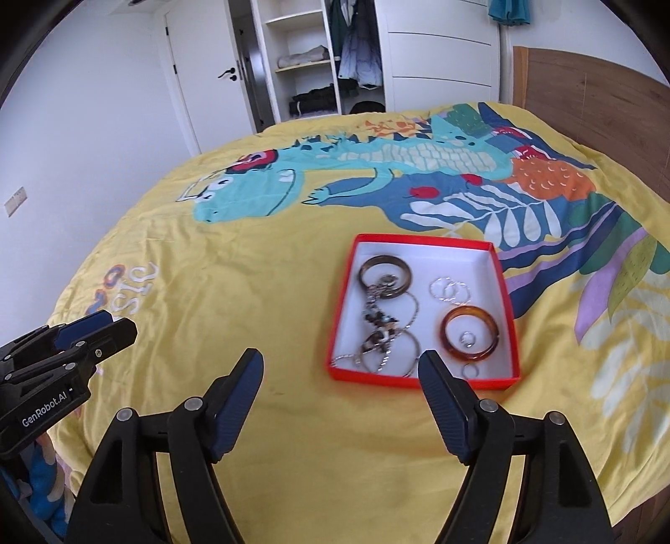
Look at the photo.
Seen from the camera, the spot at pixel (128, 364) lies at a depth of 297 millimetres.
Between the spot at pixel (408, 408) and the spot at pixel (381, 353), the distance is 71 millimetres.
The distance between the lens and the spot at pixel (338, 362) is 281 millimetres.
The spot at pixel (170, 94) has a depth from the camera of 1479 millimetres.
